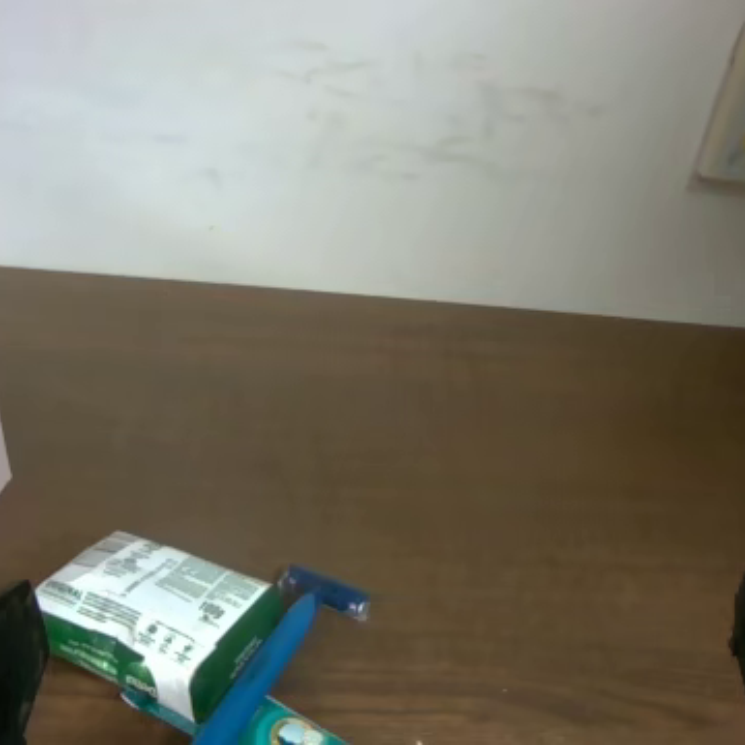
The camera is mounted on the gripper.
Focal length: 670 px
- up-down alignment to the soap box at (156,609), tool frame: 0.115 metres down
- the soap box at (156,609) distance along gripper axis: 0.119 metres
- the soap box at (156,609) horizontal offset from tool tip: 0.079 metres left
